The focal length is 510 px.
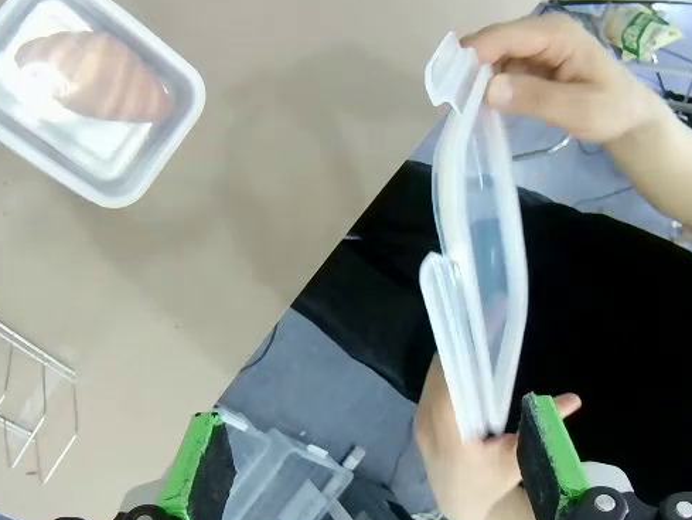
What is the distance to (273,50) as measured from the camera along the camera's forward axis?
1.570 feet

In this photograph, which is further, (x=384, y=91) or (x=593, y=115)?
(x=384, y=91)

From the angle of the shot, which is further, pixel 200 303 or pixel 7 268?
pixel 200 303

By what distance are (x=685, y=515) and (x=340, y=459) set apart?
204.9cm

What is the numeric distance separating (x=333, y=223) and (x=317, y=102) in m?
0.136

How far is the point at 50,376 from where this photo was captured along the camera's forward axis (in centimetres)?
44.4

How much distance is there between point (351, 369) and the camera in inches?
74.17

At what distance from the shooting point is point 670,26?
1689 mm

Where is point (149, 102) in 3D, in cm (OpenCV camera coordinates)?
(-16.7, -13.5, 40.4)

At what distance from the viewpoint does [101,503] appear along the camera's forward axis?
1.665ft

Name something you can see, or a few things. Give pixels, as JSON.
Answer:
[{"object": "lid", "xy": [479, 302]}]

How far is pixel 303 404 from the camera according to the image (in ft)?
5.918

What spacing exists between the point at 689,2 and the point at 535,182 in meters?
1.021

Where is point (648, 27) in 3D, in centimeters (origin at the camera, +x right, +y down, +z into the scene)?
(122.3, -98.1, 171.1)

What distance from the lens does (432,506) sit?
8.082ft

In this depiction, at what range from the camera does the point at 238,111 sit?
480 mm

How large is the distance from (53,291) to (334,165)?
0.317 m

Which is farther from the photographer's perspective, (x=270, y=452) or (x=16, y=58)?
(x=270, y=452)
